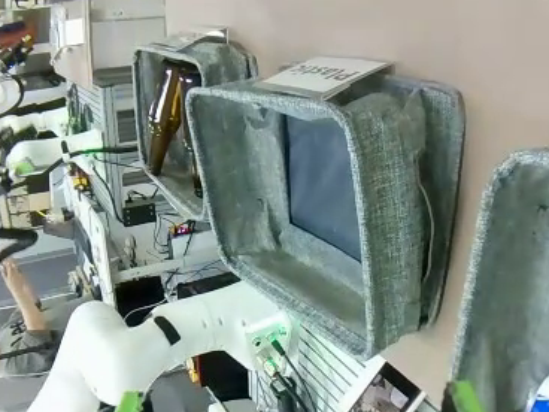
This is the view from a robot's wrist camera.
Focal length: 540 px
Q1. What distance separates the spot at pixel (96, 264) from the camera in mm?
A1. 2576 millimetres or so.

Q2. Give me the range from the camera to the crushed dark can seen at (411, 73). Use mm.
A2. I'd need a view that shows the crushed dark can, and this one doesn't.

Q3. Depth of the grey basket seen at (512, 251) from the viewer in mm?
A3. It's about 329 millimetres away.

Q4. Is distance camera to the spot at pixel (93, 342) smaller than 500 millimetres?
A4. No

